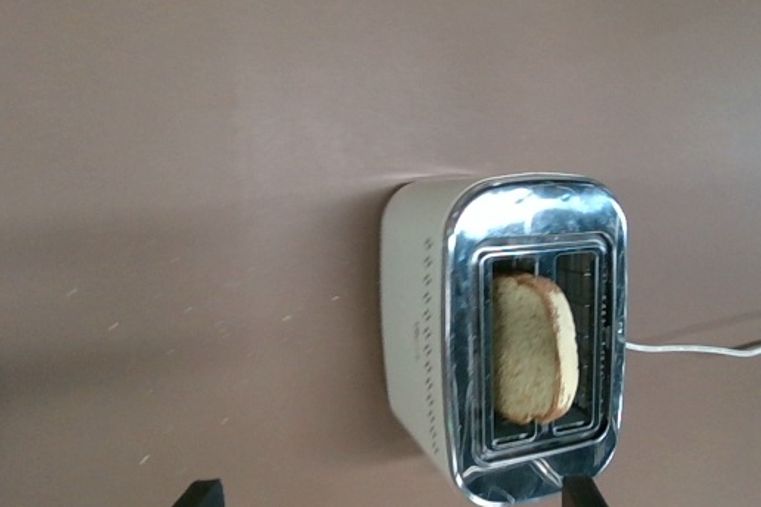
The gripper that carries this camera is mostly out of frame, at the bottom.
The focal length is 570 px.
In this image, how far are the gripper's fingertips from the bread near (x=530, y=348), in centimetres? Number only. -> 24.7
